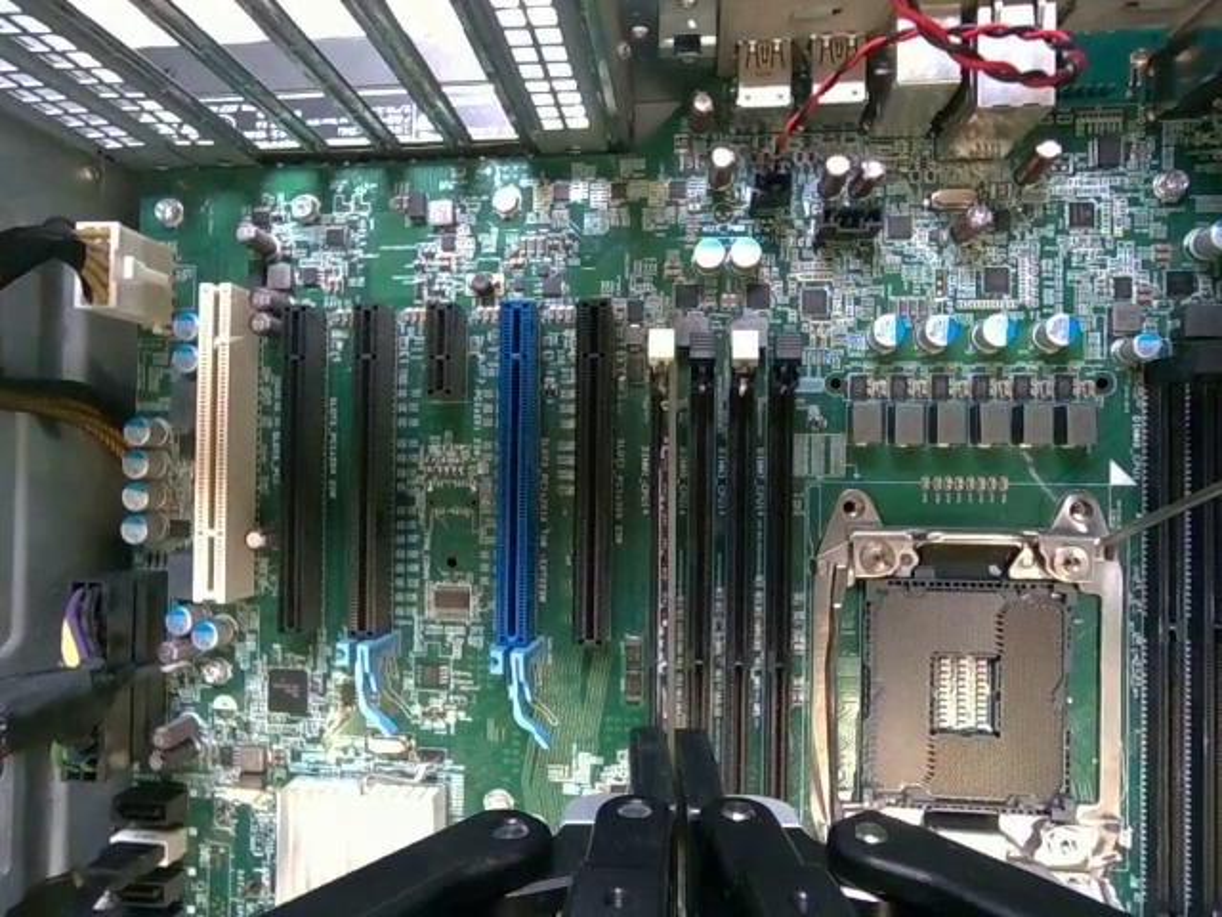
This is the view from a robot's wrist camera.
Width-wise, the empty processor socket at <965, 679> comes in at 47 mm.
From where the picture was taken, the empty processor socket at <965, 679> is about 192 mm away.
